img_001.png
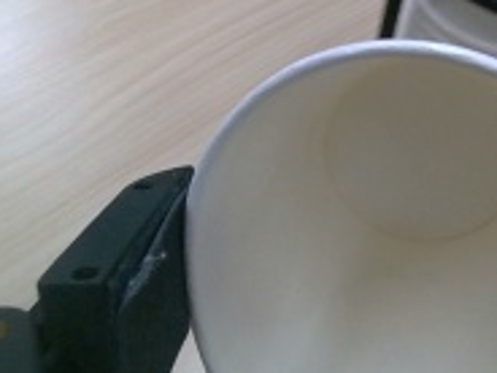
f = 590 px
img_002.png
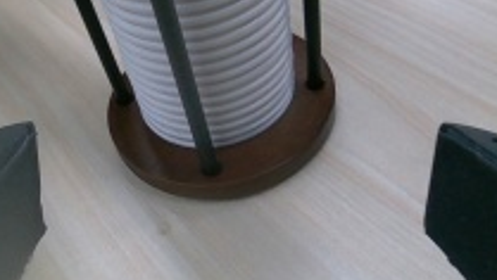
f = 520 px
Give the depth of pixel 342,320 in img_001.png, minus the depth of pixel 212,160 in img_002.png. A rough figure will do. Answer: -4 inches
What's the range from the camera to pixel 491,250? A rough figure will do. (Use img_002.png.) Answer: around 3 inches
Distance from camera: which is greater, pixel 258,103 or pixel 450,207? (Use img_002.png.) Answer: pixel 258,103
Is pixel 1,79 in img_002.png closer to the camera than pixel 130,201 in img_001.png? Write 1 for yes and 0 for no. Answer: 0
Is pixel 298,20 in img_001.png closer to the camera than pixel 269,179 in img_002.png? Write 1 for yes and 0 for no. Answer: 0
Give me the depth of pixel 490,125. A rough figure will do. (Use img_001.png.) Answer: around 4 inches
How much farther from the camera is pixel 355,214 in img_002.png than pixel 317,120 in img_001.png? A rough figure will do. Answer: 4 inches
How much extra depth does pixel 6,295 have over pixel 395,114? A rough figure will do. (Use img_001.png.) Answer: around 5 inches
